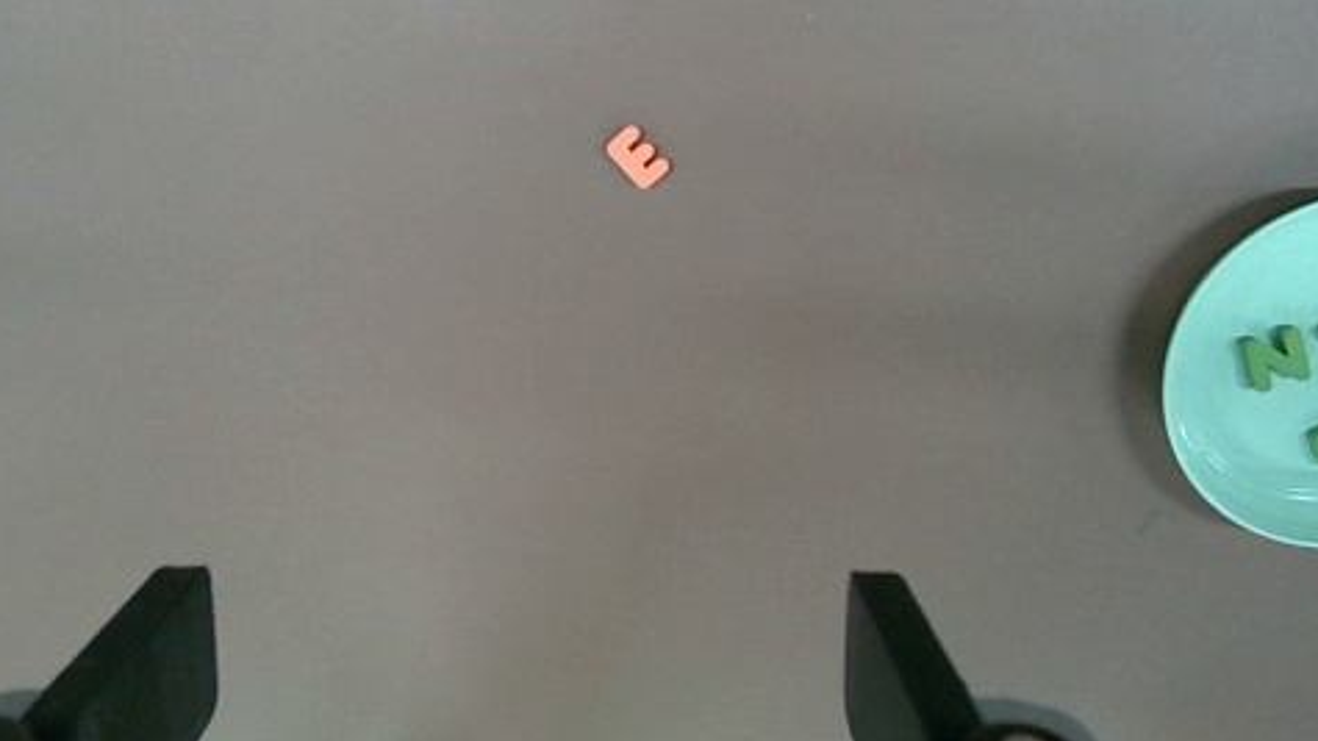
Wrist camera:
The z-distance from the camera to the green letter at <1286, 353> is 57.4 centimetres.
